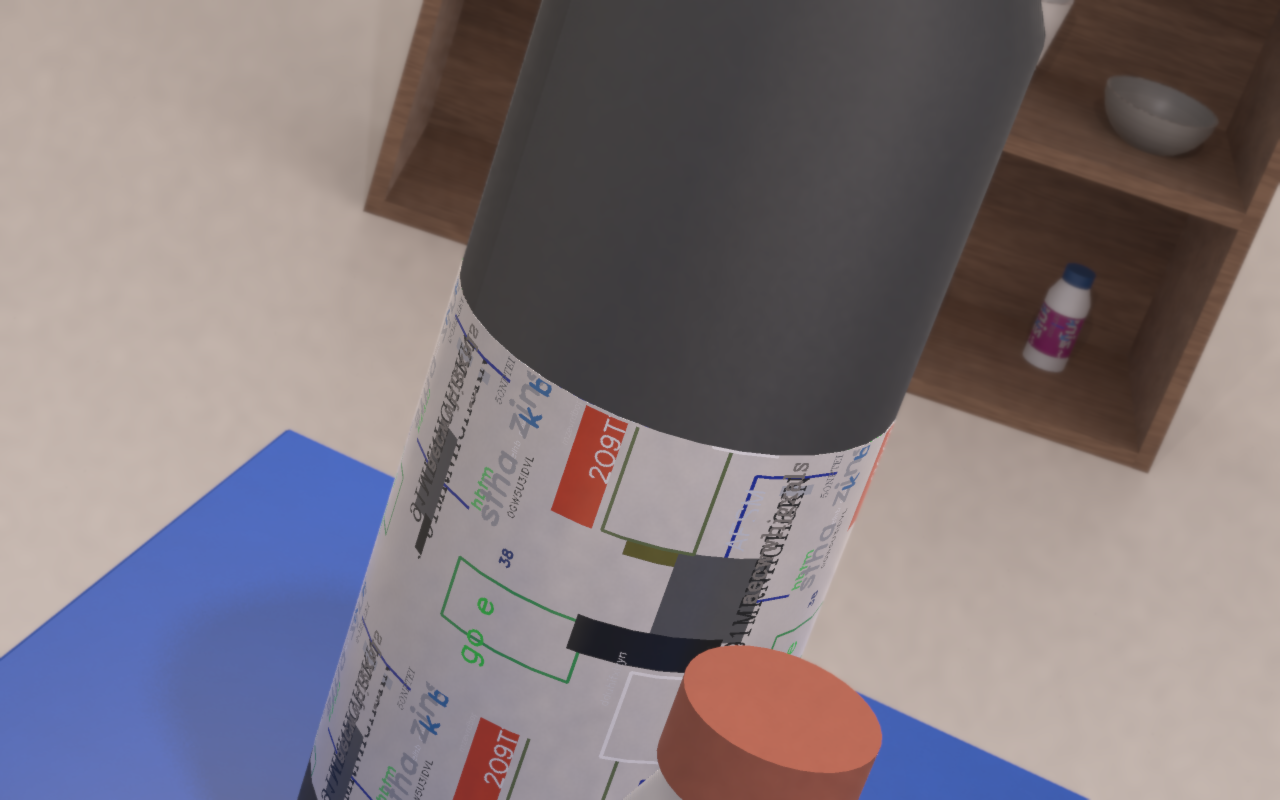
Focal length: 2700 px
Q: I want to know how far the spot at pixel (x=1124, y=426) is from the camera. Give it in m.
A: ~2.573m.
Q: Along the viewing direction, how far away is the spot at pixel (x=958, y=34)? Give it in m.
A: ~0.452m.
Q: In three-dimensional space, how far apart are the spot at pixel (x=609, y=182) and the spot at pixel (x=1124, y=426)? Give it in m.
A: ~2.161m.
Q: The spot at pixel (x=447, y=558) vs the spot at pixel (x=1106, y=169), which is nearer the lens?
A: The spot at pixel (x=447, y=558).
Q: How far into the scene is the spot at pixel (x=609, y=182), counting from the camera? Give it in m.
A: ~0.464m.
Q: How much deeper does the spot at pixel (x=851, y=558) sit in the image than the spot at pixel (x=106, y=647)? Give it in m.
A: ~1.572m.
